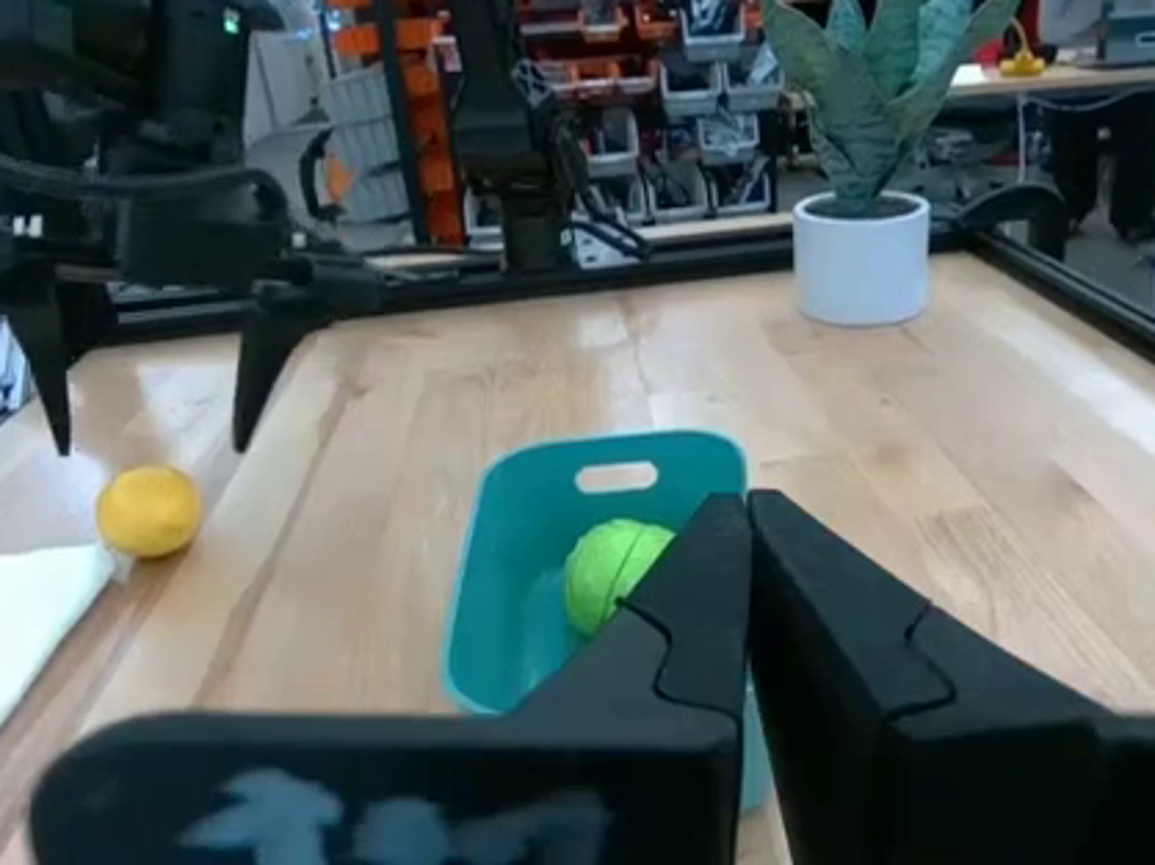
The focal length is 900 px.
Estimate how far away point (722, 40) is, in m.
2.017
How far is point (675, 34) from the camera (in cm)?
202.5
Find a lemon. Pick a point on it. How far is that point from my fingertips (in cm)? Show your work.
Where the fingertips would meet: pixel (739, 525), depth ≈ 10.9 cm
Lemon: pixel (147, 504), depth ≈ 40.2 cm
Forward = object depth - fingertip depth = 40.2 - 10.9 = 29.3 cm
Right of the fingertips ≈ -23.9 cm
Down from the fingertips ≈ 4.1 cm
Straight-line distance = sqrt(forward^2 + right^2 + down^2) = sqrt(29.3^2 + (-23.9)^2 + 4.1^2) = 38.0 cm
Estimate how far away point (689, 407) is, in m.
0.517
